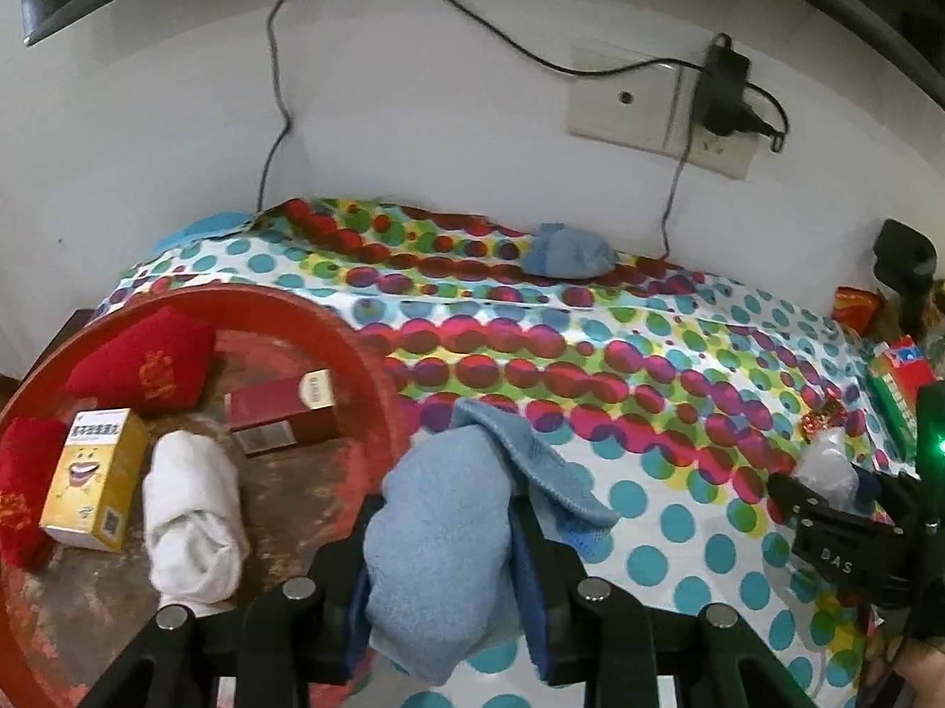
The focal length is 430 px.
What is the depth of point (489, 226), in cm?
37.7
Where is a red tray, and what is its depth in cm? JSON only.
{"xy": [278, 335], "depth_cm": 29.4}
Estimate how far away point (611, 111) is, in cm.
27.9
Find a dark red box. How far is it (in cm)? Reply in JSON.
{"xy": [275, 414], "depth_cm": 21.9}
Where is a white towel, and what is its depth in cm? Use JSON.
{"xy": [197, 541], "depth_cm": 15.3}
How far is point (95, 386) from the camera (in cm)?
21.2
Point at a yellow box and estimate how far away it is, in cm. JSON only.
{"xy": [107, 443], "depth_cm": 19.7}
